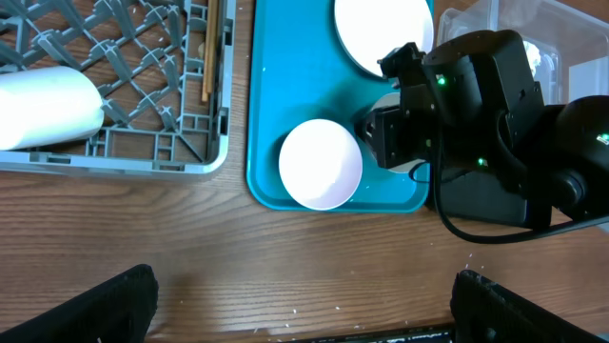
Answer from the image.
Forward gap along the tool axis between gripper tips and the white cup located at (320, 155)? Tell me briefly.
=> 33.1 cm or so.
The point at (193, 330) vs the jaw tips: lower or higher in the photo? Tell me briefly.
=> In the photo, the point at (193, 330) appears lower than the jaw tips.
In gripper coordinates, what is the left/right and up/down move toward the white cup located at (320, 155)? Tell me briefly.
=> Move the gripper 2.0 cm right and 9.9 cm down.
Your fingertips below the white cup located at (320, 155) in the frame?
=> Yes.
